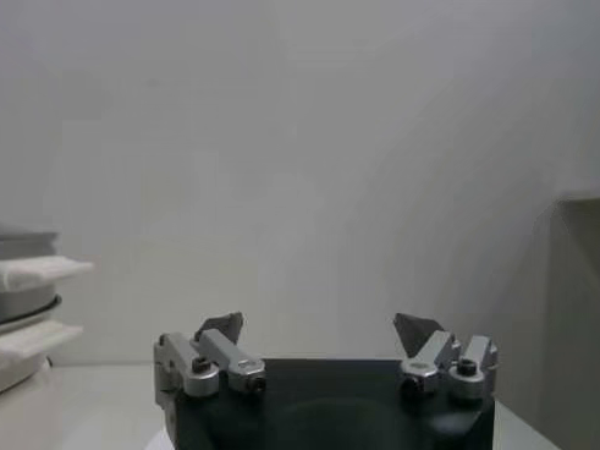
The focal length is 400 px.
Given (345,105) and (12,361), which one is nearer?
(12,361)

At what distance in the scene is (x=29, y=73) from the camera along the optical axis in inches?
25.51

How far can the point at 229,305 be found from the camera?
67.7cm

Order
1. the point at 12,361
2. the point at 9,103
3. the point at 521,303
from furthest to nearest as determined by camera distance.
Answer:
the point at 521,303 → the point at 9,103 → the point at 12,361

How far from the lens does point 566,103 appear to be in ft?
2.344

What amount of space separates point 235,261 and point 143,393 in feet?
0.783

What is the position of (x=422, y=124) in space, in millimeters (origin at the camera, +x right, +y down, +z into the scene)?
(213, -175, 695)

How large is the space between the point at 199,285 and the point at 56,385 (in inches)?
9.73

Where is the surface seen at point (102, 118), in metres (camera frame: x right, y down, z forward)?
(-0.325, -0.176, 0.656)

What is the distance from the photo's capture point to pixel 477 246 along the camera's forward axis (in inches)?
28.06

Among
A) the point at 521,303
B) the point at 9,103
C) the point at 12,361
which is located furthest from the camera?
the point at 521,303

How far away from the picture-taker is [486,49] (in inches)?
27.56

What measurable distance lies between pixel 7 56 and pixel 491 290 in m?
0.911

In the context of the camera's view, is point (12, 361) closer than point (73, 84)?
Yes

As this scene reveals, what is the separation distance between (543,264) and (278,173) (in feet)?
1.673

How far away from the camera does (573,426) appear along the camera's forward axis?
0.736m

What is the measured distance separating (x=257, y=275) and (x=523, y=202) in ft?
1.623

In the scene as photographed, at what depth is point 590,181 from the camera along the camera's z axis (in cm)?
72.7

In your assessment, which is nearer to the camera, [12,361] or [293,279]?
[12,361]

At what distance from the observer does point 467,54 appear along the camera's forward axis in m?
0.697

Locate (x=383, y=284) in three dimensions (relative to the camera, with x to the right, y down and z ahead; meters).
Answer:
(0.145, 0.104, 0.698)

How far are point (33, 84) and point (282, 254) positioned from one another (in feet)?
1.616

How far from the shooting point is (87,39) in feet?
2.140
